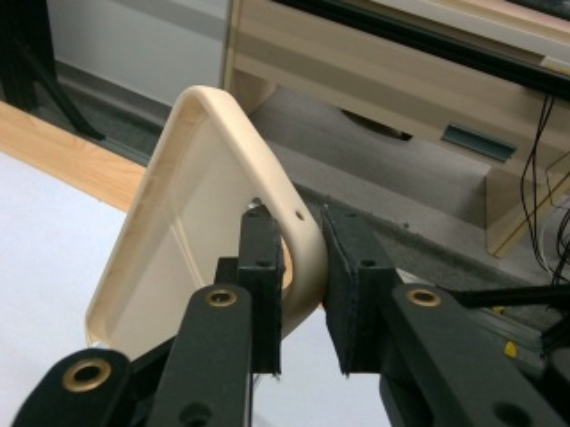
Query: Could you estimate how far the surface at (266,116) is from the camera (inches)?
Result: Approximately 74.3 inches.
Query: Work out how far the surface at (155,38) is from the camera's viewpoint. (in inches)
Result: Its depth is about 57.1 inches.
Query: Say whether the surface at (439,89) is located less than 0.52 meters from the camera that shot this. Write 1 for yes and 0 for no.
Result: 0
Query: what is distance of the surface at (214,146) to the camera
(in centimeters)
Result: Around 14.9 centimeters.
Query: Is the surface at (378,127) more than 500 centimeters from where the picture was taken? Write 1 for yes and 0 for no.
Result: 0
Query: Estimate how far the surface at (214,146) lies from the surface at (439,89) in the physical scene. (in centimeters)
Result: Around 122.5 centimeters, point to point.
